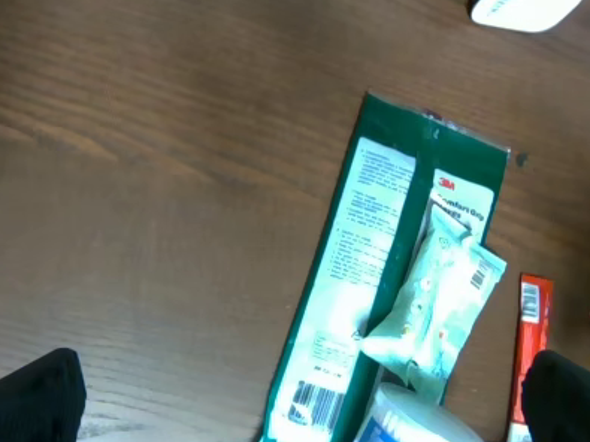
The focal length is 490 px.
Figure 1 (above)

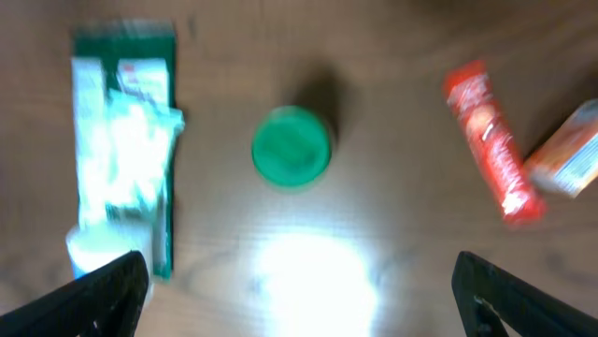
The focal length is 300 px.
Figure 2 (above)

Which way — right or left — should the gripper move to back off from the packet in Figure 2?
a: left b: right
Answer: a
